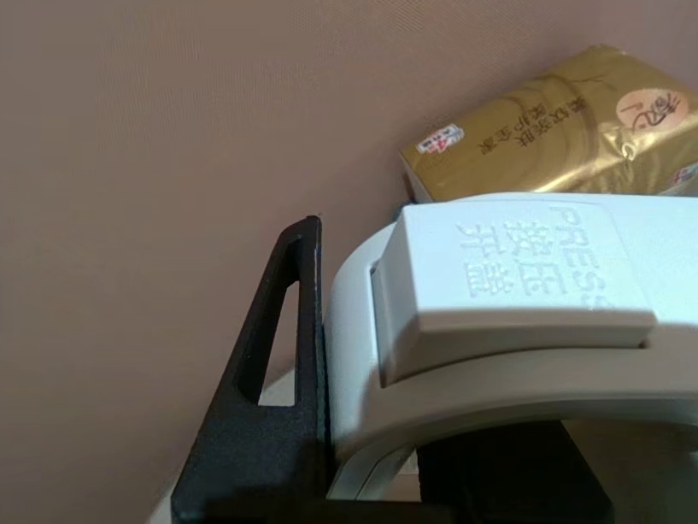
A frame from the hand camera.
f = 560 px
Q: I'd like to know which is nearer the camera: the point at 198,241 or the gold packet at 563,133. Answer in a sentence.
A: Comparing the point at 198,241 and the gold packet at 563,133, the smaller distance from the camera belongs to the gold packet at 563,133.
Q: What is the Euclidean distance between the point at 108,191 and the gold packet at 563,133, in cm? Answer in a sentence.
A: The direct distance between the point at 108,191 and the gold packet at 563,133 works out to 25 centimetres.
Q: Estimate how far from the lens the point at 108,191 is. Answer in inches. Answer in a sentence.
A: Measured from the camera, the point at 108,191 is 13 inches away.
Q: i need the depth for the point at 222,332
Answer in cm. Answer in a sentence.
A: The estimated depth of the point at 222,332 from the camera is 43 centimetres.
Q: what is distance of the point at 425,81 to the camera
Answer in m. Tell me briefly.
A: The point at 425,81 sits 0.34 metres from the camera.
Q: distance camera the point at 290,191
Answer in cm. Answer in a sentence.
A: In this image, the depth of the point at 290,191 is roughly 36 centimetres.
